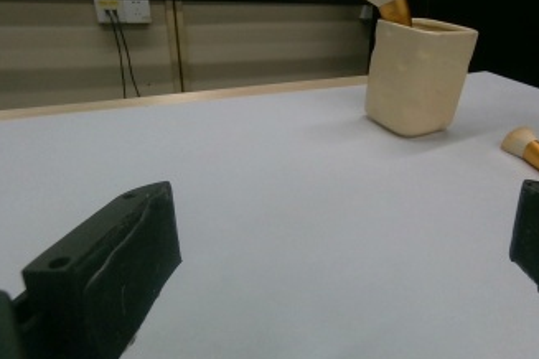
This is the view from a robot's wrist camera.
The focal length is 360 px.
object width the cup ... 9.7 centimetres
point-to-point distance the cup seen at column 422, row 51–the brush seen at column 391, row 2 ... 6.3 centimetres
the brush seen at column 391, row 2 range from camera ... 34.9 centimetres
